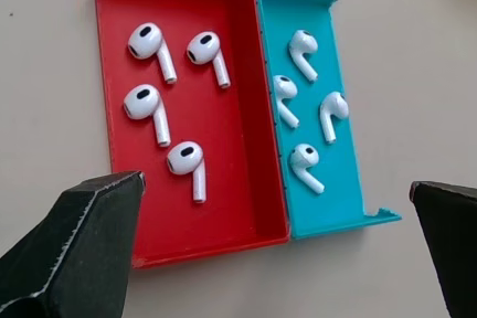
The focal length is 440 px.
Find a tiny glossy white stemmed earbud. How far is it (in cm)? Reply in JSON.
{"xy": [186, 157], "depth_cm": 21.0}
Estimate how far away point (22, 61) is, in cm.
19.7
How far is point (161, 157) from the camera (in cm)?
21.4
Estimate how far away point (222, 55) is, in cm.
23.5
